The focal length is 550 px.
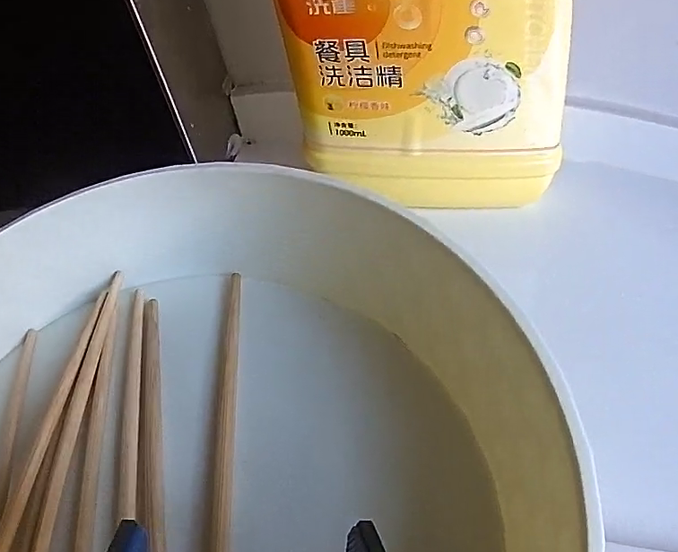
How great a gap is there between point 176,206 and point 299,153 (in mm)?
149

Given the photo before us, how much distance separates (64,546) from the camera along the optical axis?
0.168 meters

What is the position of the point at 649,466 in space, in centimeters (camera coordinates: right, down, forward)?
(13.1, 6.8, 19.2)

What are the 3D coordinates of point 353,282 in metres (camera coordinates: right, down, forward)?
(0.006, 0.002, 0.221)

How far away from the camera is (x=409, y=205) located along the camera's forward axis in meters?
0.303

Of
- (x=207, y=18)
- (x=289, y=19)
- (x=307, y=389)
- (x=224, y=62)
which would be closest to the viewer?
(x=307, y=389)

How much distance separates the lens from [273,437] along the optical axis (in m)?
0.195

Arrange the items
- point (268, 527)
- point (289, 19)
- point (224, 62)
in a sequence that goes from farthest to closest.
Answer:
point (224, 62) > point (289, 19) > point (268, 527)

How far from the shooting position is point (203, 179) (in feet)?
0.725

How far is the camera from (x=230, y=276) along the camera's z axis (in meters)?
0.249

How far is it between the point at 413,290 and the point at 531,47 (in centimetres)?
13.1

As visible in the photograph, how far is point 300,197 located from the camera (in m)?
0.211

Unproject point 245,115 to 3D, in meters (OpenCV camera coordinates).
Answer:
(-0.060, -0.112, 0.367)

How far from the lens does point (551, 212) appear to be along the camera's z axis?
301mm

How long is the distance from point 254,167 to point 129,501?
0.136 m

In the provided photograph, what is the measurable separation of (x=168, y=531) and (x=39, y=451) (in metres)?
0.064

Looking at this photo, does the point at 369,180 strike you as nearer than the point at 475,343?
No

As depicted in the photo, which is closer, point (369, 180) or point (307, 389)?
point (307, 389)

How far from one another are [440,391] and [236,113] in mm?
250

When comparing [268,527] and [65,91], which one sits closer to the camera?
[268,527]

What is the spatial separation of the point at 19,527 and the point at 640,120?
396 millimetres

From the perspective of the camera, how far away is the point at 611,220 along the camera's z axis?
294mm

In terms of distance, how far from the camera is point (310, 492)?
180 mm
